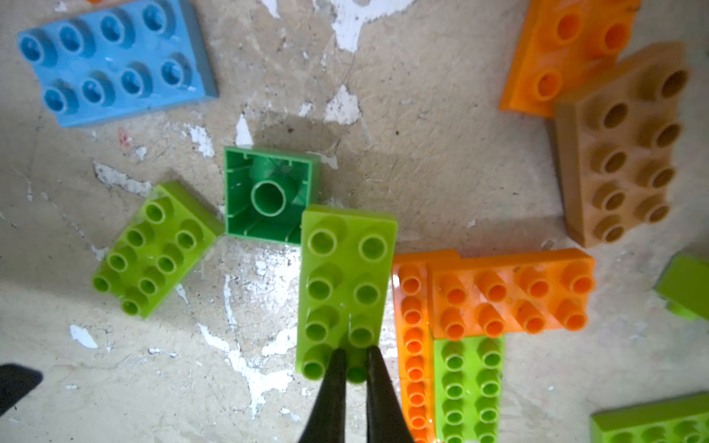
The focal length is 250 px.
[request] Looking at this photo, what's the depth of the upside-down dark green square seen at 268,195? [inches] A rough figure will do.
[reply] approx. 4 inches
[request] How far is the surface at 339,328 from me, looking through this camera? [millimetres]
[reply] approx. 90 millimetres
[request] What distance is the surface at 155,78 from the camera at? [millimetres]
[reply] approx. 93 millimetres
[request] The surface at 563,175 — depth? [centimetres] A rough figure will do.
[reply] approx. 10 centimetres
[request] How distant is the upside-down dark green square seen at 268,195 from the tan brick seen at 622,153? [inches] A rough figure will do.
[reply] approx. 5 inches
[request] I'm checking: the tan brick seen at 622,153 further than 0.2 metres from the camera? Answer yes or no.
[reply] no
